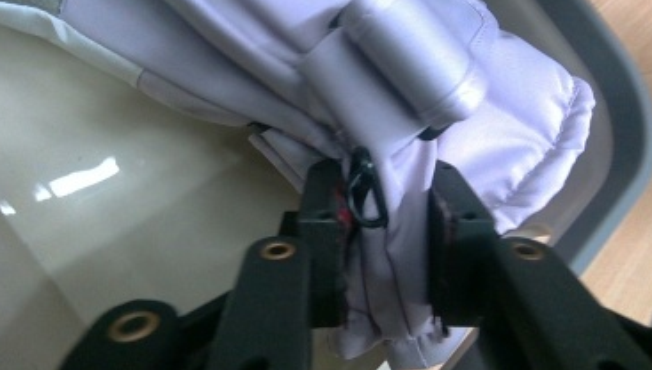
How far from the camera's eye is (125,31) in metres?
0.10

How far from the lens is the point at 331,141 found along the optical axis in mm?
96

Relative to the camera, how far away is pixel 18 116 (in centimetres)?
14.6

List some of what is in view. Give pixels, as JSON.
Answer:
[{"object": "gathered lilac cuff", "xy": [462, 125]}]

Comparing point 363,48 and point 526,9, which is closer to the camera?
point 363,48

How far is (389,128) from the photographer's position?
84mm

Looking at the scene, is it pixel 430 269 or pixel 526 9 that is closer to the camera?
pixel 430 269

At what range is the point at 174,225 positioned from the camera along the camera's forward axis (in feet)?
0.50

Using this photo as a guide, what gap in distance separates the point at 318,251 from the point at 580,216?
8.2 centimetres

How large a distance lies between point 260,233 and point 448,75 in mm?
107

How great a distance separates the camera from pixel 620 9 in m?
0.28

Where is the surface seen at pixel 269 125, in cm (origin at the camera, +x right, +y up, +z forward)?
(-1.5, 1.6, 10.2)

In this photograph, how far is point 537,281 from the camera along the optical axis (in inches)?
2.41

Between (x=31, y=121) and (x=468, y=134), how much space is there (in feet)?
0.51

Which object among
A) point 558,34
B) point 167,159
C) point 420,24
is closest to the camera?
point 420,24

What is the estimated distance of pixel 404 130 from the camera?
83mm

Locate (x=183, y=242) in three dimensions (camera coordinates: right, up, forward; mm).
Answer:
(-54, -22, 151)

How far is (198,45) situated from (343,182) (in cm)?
5.2
